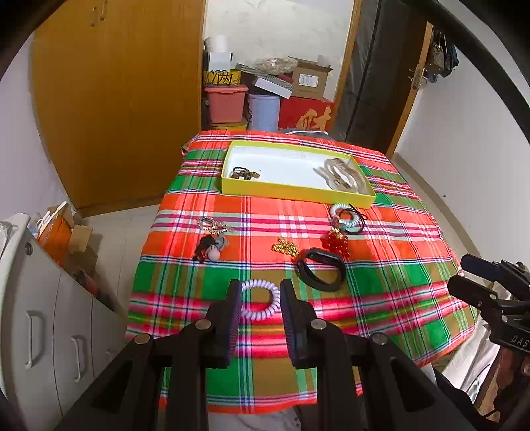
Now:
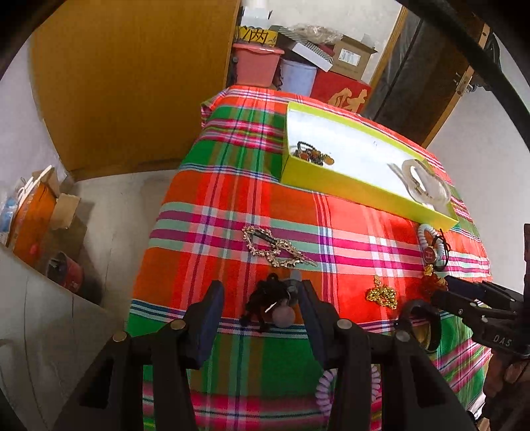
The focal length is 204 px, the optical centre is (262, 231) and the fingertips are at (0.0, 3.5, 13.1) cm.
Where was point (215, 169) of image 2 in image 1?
[185, 191]
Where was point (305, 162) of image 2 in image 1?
[235, 180]
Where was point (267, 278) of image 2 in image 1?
[205, 237]
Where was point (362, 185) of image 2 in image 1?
[278, 186]
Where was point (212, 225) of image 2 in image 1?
[182, 218]
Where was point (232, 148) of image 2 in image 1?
[195, 178]
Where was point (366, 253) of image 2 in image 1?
[275, 225]
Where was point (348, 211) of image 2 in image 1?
[265, 203]
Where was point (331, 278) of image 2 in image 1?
[246, 239]
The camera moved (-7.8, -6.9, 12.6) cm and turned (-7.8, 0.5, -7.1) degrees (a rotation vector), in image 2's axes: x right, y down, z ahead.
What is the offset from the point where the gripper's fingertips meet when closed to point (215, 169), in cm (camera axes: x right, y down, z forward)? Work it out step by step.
In image 1: (185, 191)
Lens distortion: too large to triangulate
Depth by eye ≈ 19.1 cm
Right of the camera ≈ -4.7 cm
Down from the camera ≈ -6.1 cm
From the fingertips = (right, down, depth) - fingertips = (-4.7, -6.1, 19.1) - (0.0, 3.5, 13.1) = (-4.7, -9.6, 6.0) cm
Is that point where the fingertips would close? no
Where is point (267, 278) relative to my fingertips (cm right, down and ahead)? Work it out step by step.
In image 1: (205, 237)
Lens distortion: small
Without the rotation = (205, 237) rotated by (7.8, -0.5, 7.1) degrees = (204, 202)
Disparity in y = 202 - 278 = -76 px
Pixels from centre = 202 - 231 = -29 px
Depth = (focal length · move down - pixels from centre · move ahead) / disparity = (204 · (-6.9) - (-29) · 12.6) / (-76) = (-1407.6 - (-365.4)) / (-76) = -1042.2 / (-76) = 13.7 cm
Right of the camera = (x - centre x) · depth / focal length = (267 - 262) · 13.7 / 204 = 0.3 cm
Down from the camera = (y - centre y) · depth / focal length = (278 - 231) · 13.7 / 204 = 3.2 cm
From the fingertips = (right, down, depth) - fingertips = (0.3, 3.2, 13.7) - (0.0, 3.5, 13.1) = (0.3, -0.3, 0.6) cm
Is that point where the fingertips would close? maybe
